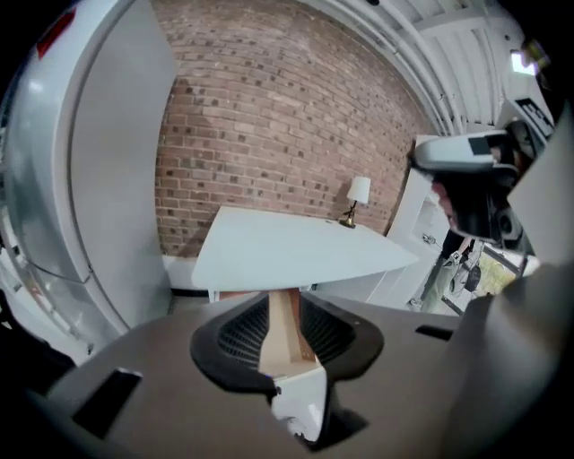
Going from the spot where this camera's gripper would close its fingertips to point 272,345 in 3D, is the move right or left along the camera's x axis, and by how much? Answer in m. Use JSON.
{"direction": "left", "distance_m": 0.054}

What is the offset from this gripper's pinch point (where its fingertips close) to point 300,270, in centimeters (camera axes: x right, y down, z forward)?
(3.6, 7.0, 26.5)

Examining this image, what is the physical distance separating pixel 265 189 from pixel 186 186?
462mm

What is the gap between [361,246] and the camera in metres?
0.667

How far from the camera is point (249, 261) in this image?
360 mm

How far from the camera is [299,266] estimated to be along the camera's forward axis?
390 millimetres

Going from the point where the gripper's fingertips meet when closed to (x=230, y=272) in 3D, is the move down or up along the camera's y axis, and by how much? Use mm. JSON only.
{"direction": "down", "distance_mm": 55}

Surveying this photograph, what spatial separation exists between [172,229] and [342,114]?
4.521 ft

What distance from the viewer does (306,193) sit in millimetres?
914

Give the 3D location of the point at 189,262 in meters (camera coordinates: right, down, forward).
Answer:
(-0.657, 0.240, 0.797)

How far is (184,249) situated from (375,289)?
48.60 inches

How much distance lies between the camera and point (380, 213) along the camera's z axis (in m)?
1.317

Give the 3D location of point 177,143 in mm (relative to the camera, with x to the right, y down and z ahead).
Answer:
(-572, -443, 528)

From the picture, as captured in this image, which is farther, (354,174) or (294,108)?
(354,174)

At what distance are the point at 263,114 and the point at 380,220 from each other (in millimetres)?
1548

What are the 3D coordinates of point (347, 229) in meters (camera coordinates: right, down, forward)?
(0.451, 0.012, 0.926)

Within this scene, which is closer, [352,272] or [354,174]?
[352,272]

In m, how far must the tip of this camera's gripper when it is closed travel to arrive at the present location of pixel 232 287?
0.213

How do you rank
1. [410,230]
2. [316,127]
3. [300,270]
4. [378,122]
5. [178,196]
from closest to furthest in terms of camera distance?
[300,270], [178,196], [316,127], [378,122], [410,230]

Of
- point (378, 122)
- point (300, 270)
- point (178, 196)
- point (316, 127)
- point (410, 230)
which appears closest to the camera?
point (300, 270)

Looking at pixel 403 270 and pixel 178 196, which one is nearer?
pixel 178 196

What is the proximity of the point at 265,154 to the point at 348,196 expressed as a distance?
0.655m

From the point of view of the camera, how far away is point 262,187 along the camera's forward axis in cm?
79.7

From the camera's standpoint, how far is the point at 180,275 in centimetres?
78.8

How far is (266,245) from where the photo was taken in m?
0.466

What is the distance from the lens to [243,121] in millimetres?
603

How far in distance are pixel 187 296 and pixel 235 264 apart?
951mm
